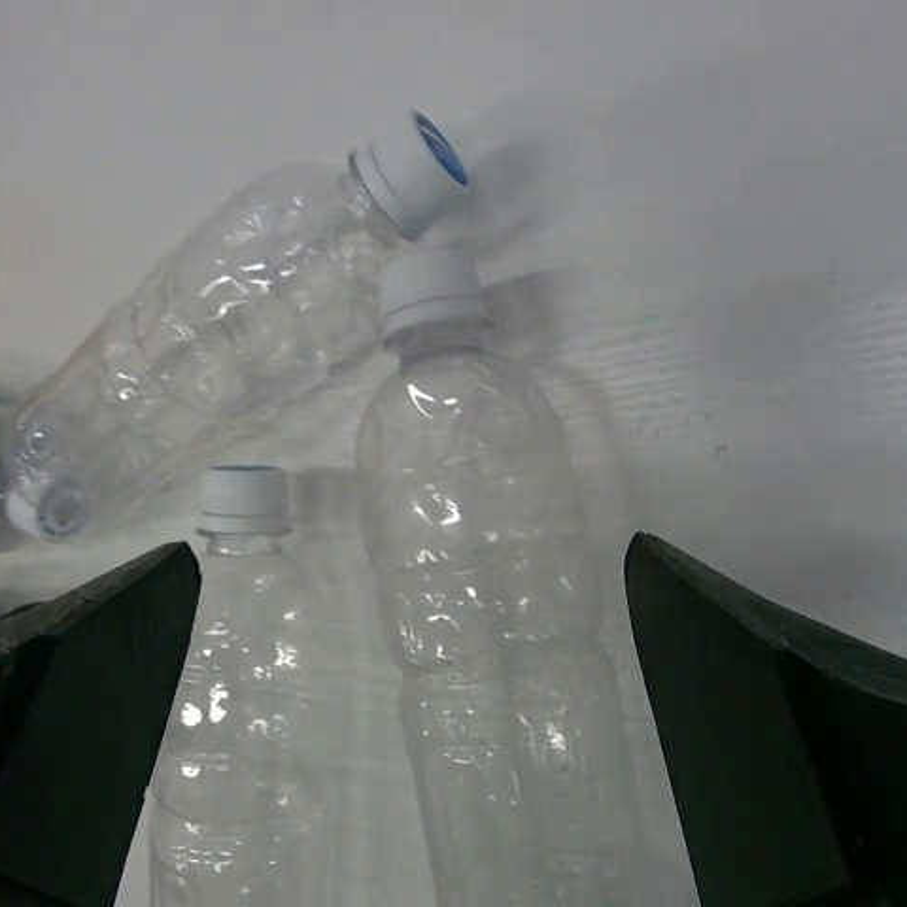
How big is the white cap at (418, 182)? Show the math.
True size ≈ 2.7 cm
Edge pixels: (386, 135), (441, 214)
Apparent size = sqrt((441 - 386)^2 + (214 - 135)^2) = 96 px
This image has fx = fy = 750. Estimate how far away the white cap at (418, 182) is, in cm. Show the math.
Distance = focal length * true size / apparent size = 750 * 2.7 / 96 = 21.1 cm
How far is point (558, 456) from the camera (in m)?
0.229
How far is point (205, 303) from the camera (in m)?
0.234
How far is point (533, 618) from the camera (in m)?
0.231
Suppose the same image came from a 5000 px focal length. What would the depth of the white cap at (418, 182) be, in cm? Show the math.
Distance = focal length * true size / apparent size = 5000 * 2.7 / 96 = 140.6 cm
